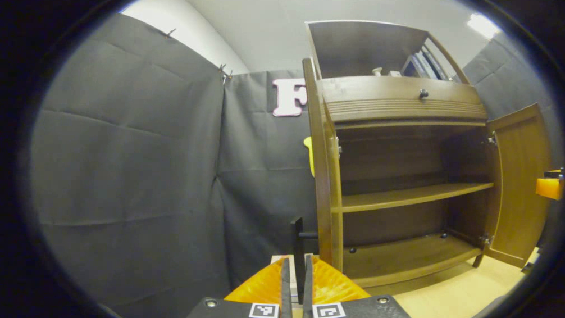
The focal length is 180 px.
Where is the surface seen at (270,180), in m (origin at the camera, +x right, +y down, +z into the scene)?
(-0.026, 0.053, 0.385)

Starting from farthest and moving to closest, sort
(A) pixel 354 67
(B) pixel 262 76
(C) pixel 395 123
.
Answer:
(B) pixel 262 76, (A) pixel 354 67, (C) pixel 395 123

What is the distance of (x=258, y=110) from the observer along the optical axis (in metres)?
0.44

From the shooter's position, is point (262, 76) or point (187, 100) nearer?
point (187, 100)

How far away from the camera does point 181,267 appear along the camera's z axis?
0.21 m

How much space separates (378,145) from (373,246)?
0.674 feet

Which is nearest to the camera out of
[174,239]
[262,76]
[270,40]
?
[174,239]

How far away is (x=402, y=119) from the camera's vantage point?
151 millimetres

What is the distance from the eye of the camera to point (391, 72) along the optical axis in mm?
261

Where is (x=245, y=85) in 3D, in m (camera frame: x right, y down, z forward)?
(-0.110, -0.242, 0.472)

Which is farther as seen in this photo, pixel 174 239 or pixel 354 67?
pixel 354 67

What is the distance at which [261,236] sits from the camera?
353mm

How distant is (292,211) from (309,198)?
4.8cm

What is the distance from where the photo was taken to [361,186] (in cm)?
27.4

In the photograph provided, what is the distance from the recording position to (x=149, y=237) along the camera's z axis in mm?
193

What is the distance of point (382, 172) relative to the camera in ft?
0.88

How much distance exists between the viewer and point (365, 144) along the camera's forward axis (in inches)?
10.87

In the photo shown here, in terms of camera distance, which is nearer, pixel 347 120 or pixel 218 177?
pixel 347 120

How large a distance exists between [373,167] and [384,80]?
0.17 m

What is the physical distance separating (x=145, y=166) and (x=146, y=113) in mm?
110

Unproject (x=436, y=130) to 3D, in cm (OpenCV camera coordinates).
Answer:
(20.2, -4.8, 17.0)

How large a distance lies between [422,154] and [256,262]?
1.392ft

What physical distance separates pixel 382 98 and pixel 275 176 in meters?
0.29
